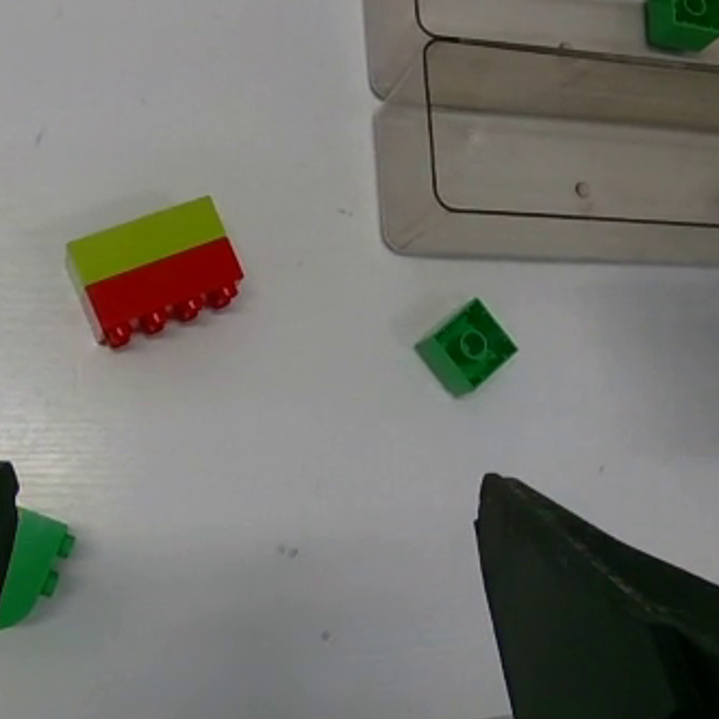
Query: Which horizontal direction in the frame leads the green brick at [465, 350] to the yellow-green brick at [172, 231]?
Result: left
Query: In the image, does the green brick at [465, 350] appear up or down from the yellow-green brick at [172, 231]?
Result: down
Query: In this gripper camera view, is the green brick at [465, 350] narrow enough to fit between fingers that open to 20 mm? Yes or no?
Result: no
